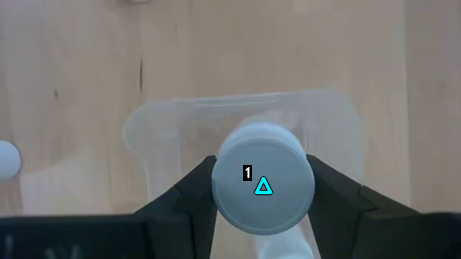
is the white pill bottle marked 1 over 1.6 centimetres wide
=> yes
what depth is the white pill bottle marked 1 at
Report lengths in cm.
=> 8.0
